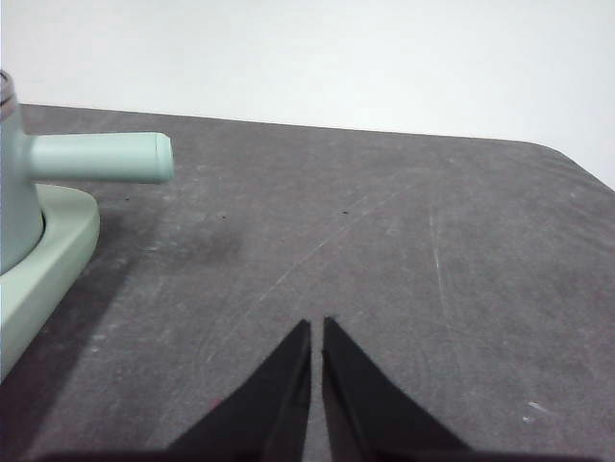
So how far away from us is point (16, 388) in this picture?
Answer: About 24.9 cm
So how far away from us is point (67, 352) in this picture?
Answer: About 27.5 cm
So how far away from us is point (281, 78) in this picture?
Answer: About 69.6 cm
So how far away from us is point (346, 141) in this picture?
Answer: About 68.3 cm
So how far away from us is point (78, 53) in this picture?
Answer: About 67.2 cm
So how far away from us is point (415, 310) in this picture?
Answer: About 34.3 cm
